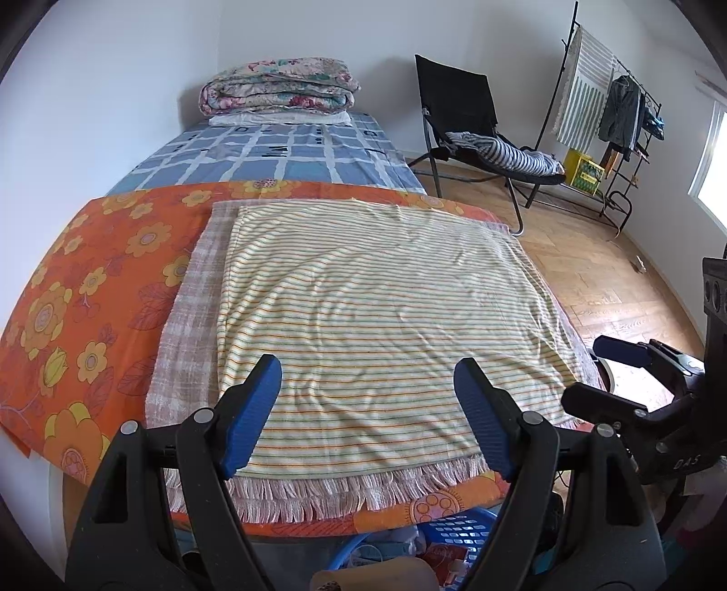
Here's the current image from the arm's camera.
Operator: Compute the depth of the folded quilt in camera coordinates. In centimeters, please.
Robot: I'd say 98.4 centimeters.
Operator: Where in the image can you see a blue checked sheet?
Robot: (282, 155)
Operator: What's the range from the camera to the black folding chair? In centimeters, please.
Robot: About 134.5 centimeters from the camera.
Operator: Find a striped fringed cloth and give the pixel.
Robot: (377, 296)
